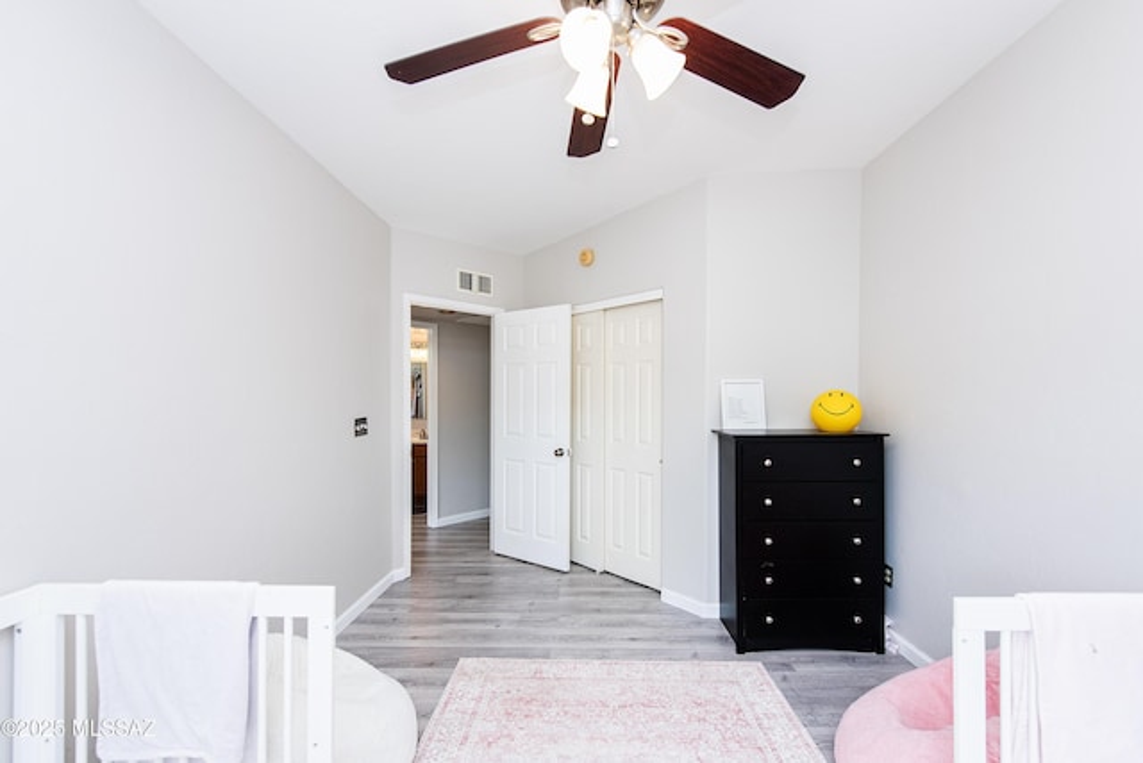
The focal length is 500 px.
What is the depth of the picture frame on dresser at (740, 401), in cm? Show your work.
Edge pixels: (743, 378), (743, 430)
True size ≈ 29.7 cm
Size in the image = 430 - 378 = 52 px
Depth = focal length * true size / size in the image = 500 * 29.7 / 52 = 285.6 cm
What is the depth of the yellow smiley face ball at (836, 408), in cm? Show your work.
Edge pixels: (809, 411), (862, 411)
True size ≈ 27.9 cm
Size in the image = 862 - 809 = 53 px
Depth = focal length * true size / size in the image = 500 * 27.9 / 53 = 263.2 cm
